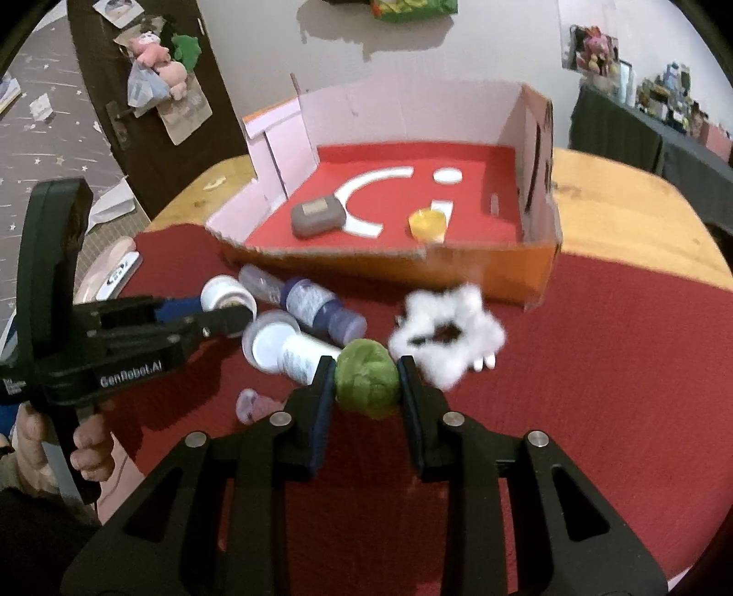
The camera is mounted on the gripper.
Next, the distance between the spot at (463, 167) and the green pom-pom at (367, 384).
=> about 282 millimeters
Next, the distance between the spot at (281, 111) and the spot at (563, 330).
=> about 353 millimeters
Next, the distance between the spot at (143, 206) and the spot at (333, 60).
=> about 1111 millimeters
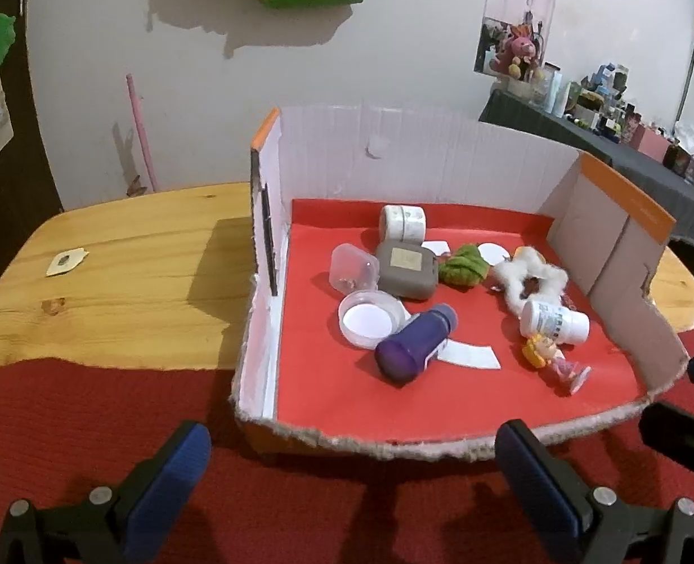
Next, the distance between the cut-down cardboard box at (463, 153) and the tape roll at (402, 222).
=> about 86 millimeters
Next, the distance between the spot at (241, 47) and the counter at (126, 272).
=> about 1070 millimeters
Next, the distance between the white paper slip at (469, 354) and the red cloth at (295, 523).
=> about 141 millimeters
